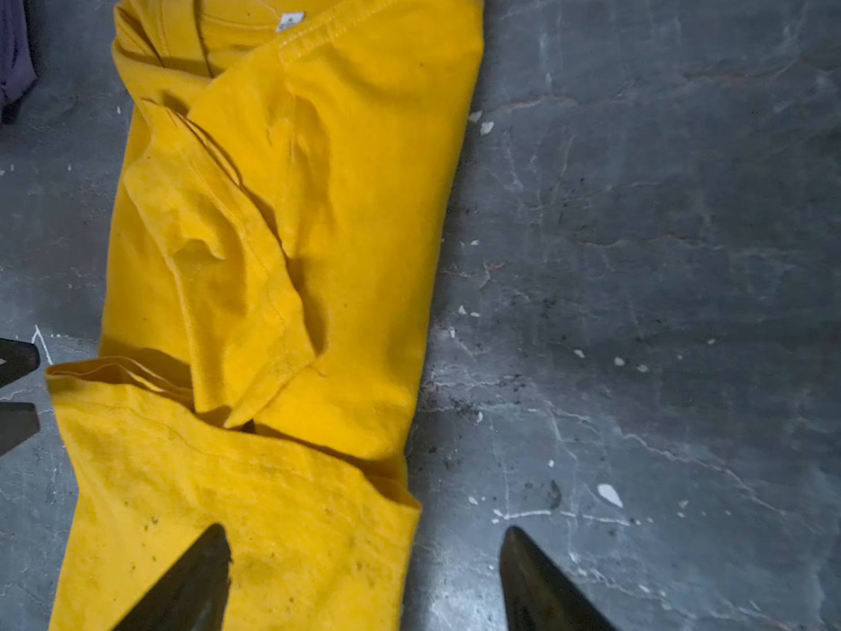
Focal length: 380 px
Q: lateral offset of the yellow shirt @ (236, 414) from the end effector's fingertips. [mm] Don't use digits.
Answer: sixty-six millimetres to the left
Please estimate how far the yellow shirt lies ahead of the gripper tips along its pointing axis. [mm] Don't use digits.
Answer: eighty-one millimetres
